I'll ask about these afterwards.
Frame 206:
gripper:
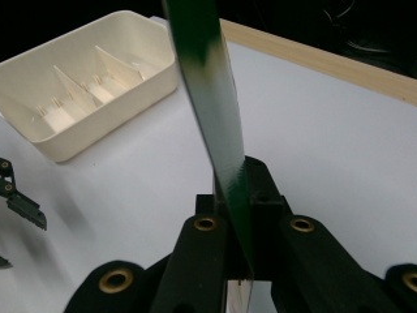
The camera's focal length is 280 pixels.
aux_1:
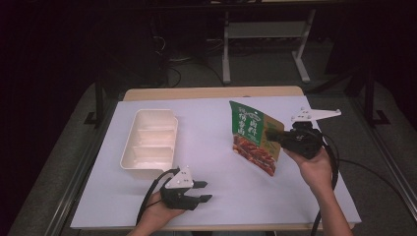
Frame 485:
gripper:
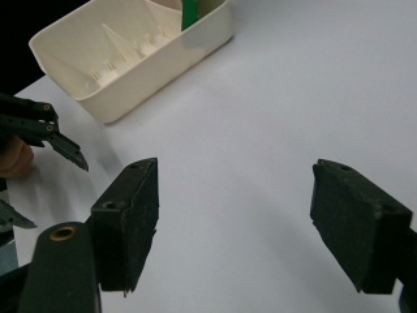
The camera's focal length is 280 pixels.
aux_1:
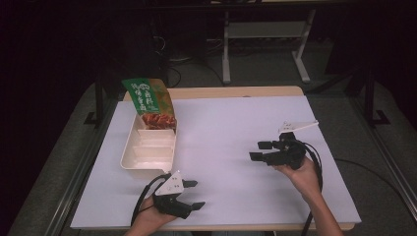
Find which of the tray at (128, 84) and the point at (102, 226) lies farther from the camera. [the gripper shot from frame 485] The tray at (128, 84)
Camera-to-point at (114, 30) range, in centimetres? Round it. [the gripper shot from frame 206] 46 cm
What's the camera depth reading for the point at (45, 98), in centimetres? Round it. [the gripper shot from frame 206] 43 cm
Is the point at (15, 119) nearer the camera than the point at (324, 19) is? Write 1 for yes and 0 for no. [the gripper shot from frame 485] 1
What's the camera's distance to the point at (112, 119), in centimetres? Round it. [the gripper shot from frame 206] 38 cm
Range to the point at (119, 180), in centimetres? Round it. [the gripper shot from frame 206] 34 cm
